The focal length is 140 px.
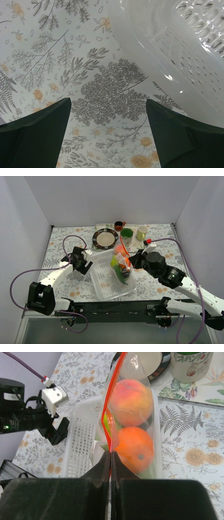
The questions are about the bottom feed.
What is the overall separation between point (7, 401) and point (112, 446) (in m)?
0.287

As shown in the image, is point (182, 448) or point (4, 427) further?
point (182, 448)

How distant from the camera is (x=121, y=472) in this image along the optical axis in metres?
0.089

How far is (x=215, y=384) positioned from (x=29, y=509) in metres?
0.503

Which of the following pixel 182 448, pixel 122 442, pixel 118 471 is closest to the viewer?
pixel 118 471

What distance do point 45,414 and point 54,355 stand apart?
0.586 meters

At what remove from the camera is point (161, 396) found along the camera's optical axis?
0.450m

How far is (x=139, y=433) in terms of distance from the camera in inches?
6.77

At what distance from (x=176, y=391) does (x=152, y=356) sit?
0.544 ft

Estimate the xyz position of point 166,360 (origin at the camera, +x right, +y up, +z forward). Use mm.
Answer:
(179, 246, 455)

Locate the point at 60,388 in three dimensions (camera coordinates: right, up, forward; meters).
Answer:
(-0.130, 0.118, 0.355)

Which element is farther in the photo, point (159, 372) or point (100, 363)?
point (100, 363)

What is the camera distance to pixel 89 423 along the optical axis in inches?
20.00

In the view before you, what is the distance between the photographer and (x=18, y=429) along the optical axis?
13.27 inches

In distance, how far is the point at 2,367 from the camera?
60.7 centimetres

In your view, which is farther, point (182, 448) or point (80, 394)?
point (80, 394)

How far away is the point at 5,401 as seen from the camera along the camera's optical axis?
29.5 cm

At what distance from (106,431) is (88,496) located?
0.356 ft

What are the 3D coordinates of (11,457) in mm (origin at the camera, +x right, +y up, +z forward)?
(-513, -109, 714)

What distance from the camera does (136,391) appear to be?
175mm

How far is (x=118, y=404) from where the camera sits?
0.159m

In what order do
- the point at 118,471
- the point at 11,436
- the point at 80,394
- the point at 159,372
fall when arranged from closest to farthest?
1. the point at 118,471
2. the point at 159,372
3. the point at 80,394
4. the point at 11,436

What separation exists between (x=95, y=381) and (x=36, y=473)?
0.460m
